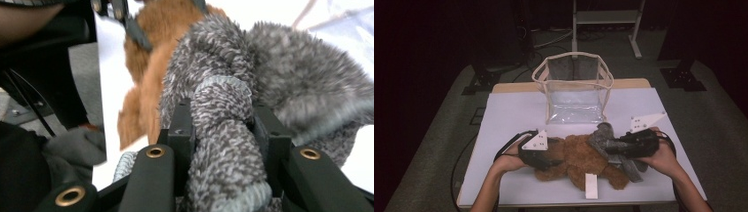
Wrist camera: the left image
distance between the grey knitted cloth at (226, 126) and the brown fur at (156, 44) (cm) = 15.5
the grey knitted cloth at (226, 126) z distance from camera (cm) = 7.9
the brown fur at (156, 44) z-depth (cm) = 21.3
